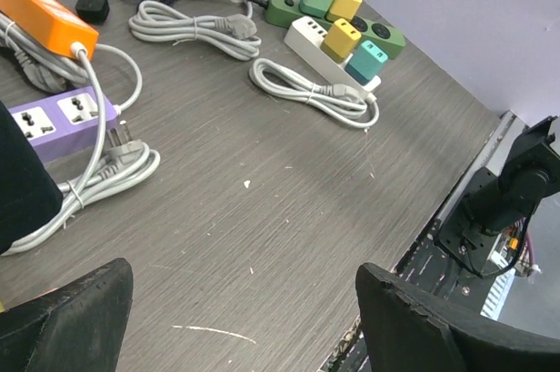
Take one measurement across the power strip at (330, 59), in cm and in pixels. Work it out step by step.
Physical size ~ 15.3 cm
Edges: (291, 24), (369, 93)
Apparent size = sqrt((369 - 291)**2 + (93 - 24)**2) = 104 px
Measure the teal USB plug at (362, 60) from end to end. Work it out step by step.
Physical size ~ 4.4 cm
Edges: (353, 52), (378, 73)
Apparent size = sqrt((378 - 353)**2 + (73 - 52)**2) = 33 px
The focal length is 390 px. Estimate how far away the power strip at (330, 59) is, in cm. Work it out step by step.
Distance from the camera = focal length * physical size / apparent size = 390 * 15.3 / 104 = 57.4 cm
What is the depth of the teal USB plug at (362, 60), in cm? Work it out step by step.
Distance from the camera = focal length * physical size / apparent size = 390 * 4.4 / 33 = 52.0 cm
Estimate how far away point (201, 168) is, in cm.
44.2
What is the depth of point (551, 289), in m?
0.535
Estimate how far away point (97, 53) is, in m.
0.469
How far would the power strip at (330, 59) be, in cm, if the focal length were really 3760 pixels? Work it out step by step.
Distance from the camera = focal length * physical size / apparent size = 3760 * 15.3 / 104 = 553.2 cm
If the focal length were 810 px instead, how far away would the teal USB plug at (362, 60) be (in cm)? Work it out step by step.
Distance from the camera = focal length * physical size / apparent size = 810 * 4.4 / 33 = 108.0 cm
